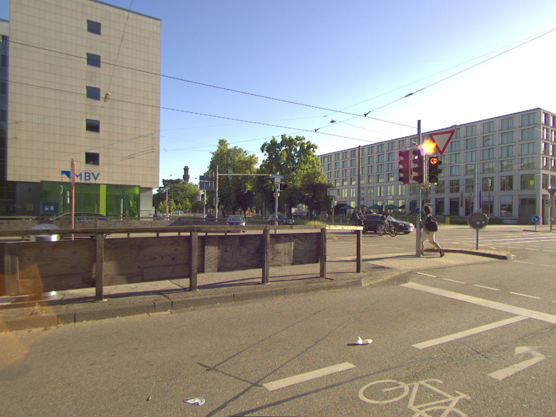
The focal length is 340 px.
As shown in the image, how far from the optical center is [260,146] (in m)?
67.4

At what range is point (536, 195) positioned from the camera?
72.1 meters

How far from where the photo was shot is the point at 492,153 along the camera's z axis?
79098 mm

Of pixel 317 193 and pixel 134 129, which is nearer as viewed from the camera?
pixel 134 129

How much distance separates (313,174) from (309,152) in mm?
9614

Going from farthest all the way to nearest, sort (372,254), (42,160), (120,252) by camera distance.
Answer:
(42,160), (372,254), (120,252)

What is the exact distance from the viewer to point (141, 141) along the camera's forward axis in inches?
1482

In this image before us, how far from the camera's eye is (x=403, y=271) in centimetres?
857

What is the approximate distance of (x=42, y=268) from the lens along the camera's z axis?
15.0 ft

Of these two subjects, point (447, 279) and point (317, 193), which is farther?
point (317, 193)

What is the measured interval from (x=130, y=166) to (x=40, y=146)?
8477 millimetres

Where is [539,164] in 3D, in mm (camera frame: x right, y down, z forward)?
(54320, -8843, 73656)

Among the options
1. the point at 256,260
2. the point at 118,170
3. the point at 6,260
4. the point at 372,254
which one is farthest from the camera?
the point at 118,170

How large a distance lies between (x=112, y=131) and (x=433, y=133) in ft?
112

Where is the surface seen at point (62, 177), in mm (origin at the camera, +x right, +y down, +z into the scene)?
(-21674, -2973, 33528)

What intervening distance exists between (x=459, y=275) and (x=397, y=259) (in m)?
2.10

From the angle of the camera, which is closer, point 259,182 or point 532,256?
point 532,256

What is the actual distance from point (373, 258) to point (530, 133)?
267 ft

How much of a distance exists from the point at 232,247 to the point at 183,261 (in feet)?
2.99

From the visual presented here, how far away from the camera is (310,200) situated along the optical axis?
6209cm

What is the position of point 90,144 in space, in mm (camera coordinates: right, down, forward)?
(-19538, -6452, 34915)

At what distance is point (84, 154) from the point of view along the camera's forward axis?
3865 cm

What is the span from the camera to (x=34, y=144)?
32.2 m
